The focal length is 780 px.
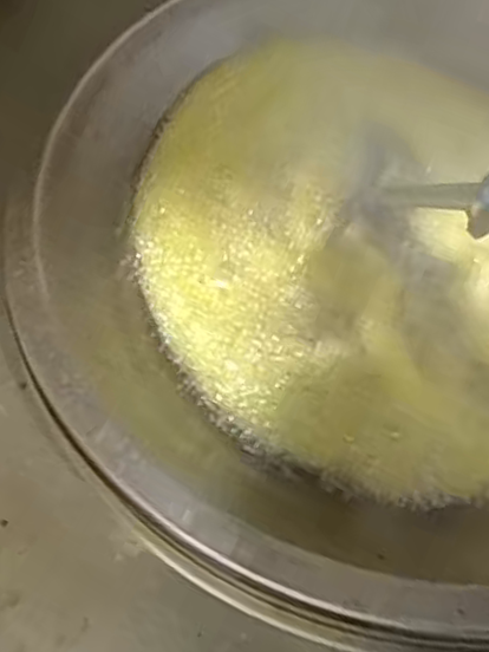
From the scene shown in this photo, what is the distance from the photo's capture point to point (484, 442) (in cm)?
72.5

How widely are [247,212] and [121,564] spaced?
1.317 ft

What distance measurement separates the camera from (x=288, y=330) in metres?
0.795

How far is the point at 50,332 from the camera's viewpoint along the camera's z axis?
0.623m

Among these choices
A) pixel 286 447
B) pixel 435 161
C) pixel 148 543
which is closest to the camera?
pixel 148 543

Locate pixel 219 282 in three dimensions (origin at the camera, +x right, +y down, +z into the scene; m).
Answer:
(-0.026, -0.046, 0.809)

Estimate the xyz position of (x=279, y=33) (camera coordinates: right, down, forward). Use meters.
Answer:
(0.042, -0.350, 0.893)

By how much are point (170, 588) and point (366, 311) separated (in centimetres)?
34.4

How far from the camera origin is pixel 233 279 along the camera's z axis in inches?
32.06

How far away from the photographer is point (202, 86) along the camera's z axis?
2.844ft

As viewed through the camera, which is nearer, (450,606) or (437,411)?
(450,606)

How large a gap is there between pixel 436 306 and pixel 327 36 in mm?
366

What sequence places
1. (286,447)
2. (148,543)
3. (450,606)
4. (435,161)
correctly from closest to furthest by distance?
(450,606), (148,543), (286,447), (435,161)

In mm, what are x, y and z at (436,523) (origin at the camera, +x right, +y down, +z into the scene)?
(161, 163, 662)

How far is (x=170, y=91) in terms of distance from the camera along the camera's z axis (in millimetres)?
851

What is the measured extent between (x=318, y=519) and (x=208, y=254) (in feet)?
1.022

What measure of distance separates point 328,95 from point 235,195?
171 millimetres

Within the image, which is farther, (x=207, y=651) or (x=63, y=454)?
(x=63, y=454)

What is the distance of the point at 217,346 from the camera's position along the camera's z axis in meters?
0.775

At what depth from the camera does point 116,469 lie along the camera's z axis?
1.860ft

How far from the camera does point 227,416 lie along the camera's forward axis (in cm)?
73.7

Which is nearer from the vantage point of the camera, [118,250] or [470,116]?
[118,250]

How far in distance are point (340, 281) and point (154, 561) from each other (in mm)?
353
